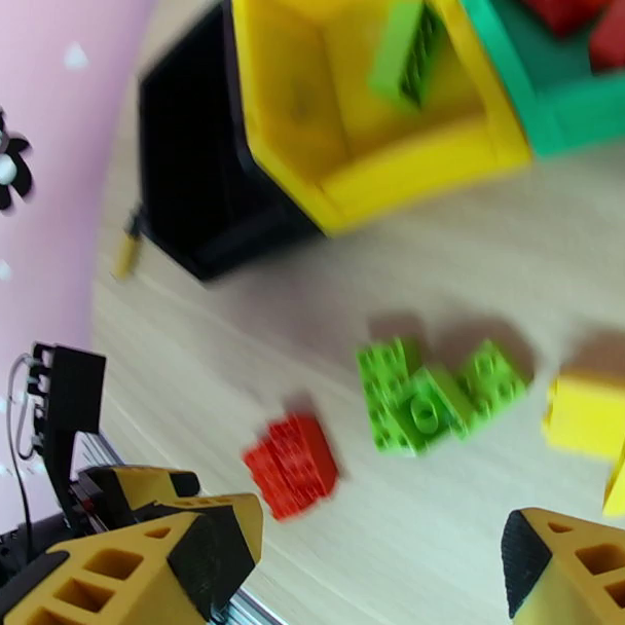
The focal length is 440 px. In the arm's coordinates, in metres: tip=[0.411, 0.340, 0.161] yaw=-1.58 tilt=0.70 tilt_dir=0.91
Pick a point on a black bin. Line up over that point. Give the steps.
Black bin: pixel (215, 211)
Spot straight below the gripper: (509, 405)
Gap right in the image ≈ -0.221 m
Gap up in the image ≈ 0.120 m
Image right, in the arm's axes = (cos(yaw), sin(yaw)) = (cos(-1.58), sin(-1.58)) = (-0.009, -1.000)
Image up, in the arm's axes = (-sin(yaw), cos(yaw)) = (1.000, -0.009)
Move = gap right × image right + gap up × image up = -0.221 × (-0.009, -1.000) + 0.120 × (1.000, -0.009) = (0.122, 0.220) m
New position = tip + move = (0.411, 0.340) + (0.122, 0.220) = (0.533, 0.560) m
Distance to move = √(0.122² + 0.220²) = 0.252 m
Already lined up (within 0.02 m)? 0.252 ≥ 0.02, so no
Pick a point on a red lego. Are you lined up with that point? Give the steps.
Red lego: pixel (292, 465)
Spot straight below the gripper: (509, 405)
Gap right in the image ≈ -0.148 m
Gap up in the image ≈ -0.064 m
Image right, in the arm's axes = (cos(yaw), sin(yaw)) = (cos(-1.58), sin(-1.58)) = (-0.009, -1.000)
Image up, in the arm's axes = (-sin(yaw), cos(yaw)) = (1.000, -0.009)
Move = gap right × image right + gap up × image up = -0.148 × (-0.009, -1.000) + (-0.064) × (1.000, -0.009) = (-0.063, 0.149) m
New position = tip + move = (0.411, 0.340) + (-0.063, 0.149) = (0.348, 0.489) m
Distance to move = √((-0.063)² + 0.149²) = 0.162 m
Lined up (within 0.02 m)? 0.162 ≥ 0.02, so no
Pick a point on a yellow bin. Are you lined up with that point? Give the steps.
Yellow bin: pixel (392, 152)
Spot straight below the gripper: (509, 405)
Gap right in the image ≈ -0.048 m
Gap up in the image ≈ 0.122 m
Image right, in the arm's axes = (cos(yaw), sin(yaw)) = (cos(-1.58), sin(-1.58)) = (-0.009, -1.000)
Image up, in the arm's axes = (-sin(yaw), cos(yaw)) = (1.000, -0.009)
Move = gap right × image right + gap up × image up = -0.048 × (-0.009, -1.000) + 0.122 × (1.000, -0.009) = (0.122, 0.047) m
New position = tip + move = (0.411, 0.340) + (0.122, 0.047) = (0.533, 0.387) m
Distance to move = √(0.122² + 0.047²) = 0.131 m
Lined up (within 0.02 m)? 0.131 ≥ 0.02, so no
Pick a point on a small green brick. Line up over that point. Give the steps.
Small green brick: pixel (400, 74)
Spot straight below the gripper: (509, 405)
Gap right in the image ≈ -0.047 m
Gap up in the image ≈ 0.170 m
Image right, in the arm's axes = (cos(yaw), sin(yaw)) = (cos(-1.58), sin(-1.58)) = (-0.009, -1.000)
Image up, in the arm's axes = (-sin(yaw), cos(yaw)) = (1.000, -0.009)
Move = gap right × image right + gap up × image up = -0.047 × (-0.009, -1.000) + 0.170 × (1.000, -0.009) = (0.170, 0.045) m
New position = tip + move = (0.411, 0.340) + (0.170, 0.045) = (0.581, 0.385) m
Distance to move = √(0.170² + 0.045²) = 0.176 m
Already lined up (within 0.02 m)? 0.176 ≥ 0.02, so no
